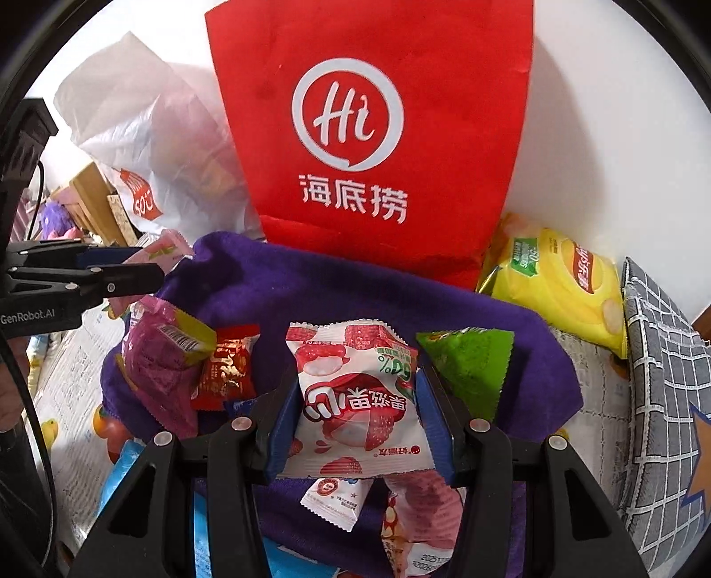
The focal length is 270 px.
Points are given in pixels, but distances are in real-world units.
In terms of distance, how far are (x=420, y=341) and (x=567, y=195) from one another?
8.75 inches

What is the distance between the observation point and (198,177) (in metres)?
0.23

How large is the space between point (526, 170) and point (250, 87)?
0.856 feet

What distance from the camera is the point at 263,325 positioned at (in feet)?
0.76

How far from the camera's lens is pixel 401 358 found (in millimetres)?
115

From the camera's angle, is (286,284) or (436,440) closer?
(436,440)

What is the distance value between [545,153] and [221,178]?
13.23 inches

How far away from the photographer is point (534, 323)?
0.596ft

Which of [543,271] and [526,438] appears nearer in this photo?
[526,438]

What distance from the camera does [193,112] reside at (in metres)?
0.20

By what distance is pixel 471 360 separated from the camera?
155 millimetres

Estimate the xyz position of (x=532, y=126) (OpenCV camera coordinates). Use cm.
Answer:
(15.9, -16.5, 17.9)

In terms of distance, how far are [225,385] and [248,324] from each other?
0.06 meters

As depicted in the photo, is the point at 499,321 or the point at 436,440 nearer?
the point at 436,440

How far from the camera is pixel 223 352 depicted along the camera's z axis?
0.615 feet

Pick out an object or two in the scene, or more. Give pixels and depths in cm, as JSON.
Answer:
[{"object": "red paper bag", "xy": [369, 134], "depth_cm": 15.3}]

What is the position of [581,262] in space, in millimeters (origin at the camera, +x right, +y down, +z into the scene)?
(218, -41, 205)

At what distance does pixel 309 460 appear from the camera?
87 millimetres
